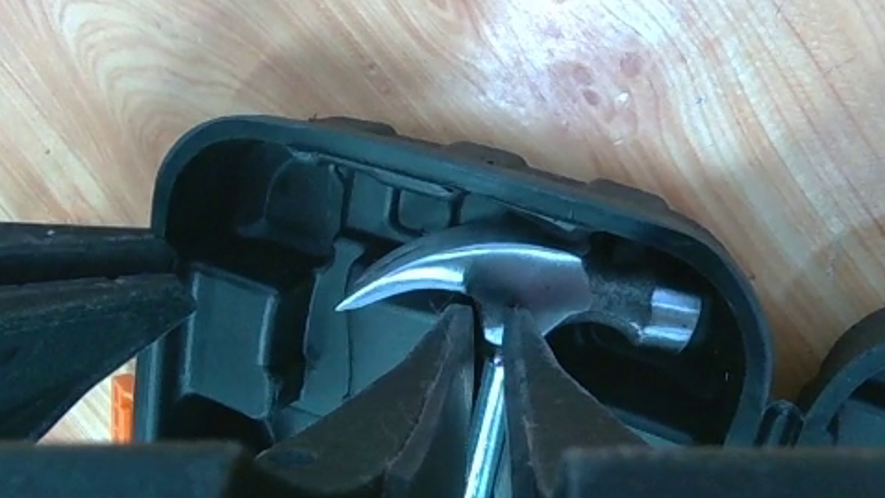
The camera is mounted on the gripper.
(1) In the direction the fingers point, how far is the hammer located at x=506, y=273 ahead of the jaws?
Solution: 0.007m.
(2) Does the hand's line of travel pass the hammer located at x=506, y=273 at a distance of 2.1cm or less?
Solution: Yep.
